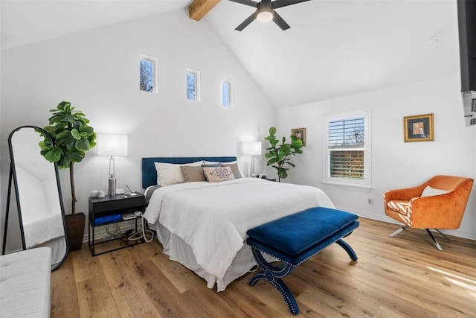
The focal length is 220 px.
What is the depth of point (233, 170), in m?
4.031
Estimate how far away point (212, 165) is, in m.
3.797
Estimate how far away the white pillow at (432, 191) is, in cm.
302.9
